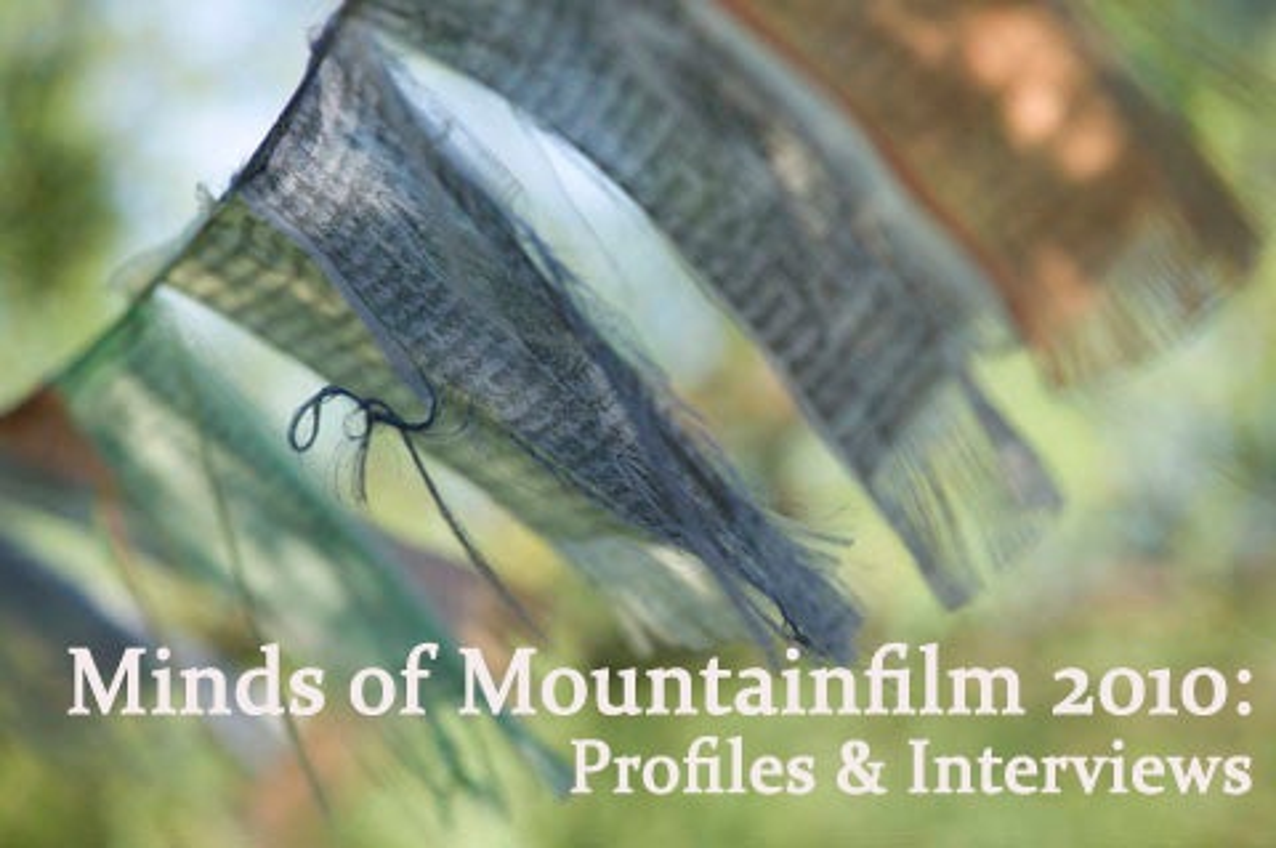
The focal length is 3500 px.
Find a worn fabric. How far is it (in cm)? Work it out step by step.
Pixel: (493, 341)
Opposite edges: (275, 134), (844, 655)
Size in pixels = √((844 − 275)² + (655 − 134)²) = 771 px
Physical size ≈ 23.2 cm
Distance from the camera = focal length × physical size / size in pixels = 3500 × 23.2 / 771 = 105.3 cm
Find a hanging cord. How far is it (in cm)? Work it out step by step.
Pixel: (405, 431)
Opposite edges: (317, 392), (540, 631)
Size in pixels = √((540 − 317)² + (631 − 392)²) = 327 px
Physical size ≈ 9.9 cm
Distance from the camera = focal length × physical size / size in pixels = 3500 × 9.9 / 327 = 106.0 cm
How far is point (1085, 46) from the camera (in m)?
1.006
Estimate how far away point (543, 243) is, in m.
1.058
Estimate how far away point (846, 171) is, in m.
1.057
